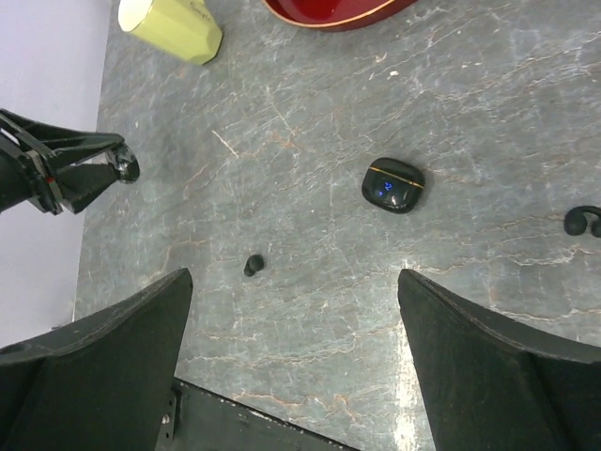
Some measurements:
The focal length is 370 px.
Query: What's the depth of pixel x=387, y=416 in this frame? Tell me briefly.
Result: Approximately 316 millimetres.
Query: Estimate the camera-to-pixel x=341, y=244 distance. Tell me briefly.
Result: Its depth is about 363 millimetres.
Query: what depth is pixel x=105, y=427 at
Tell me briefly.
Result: 82 millimetres, roughly.
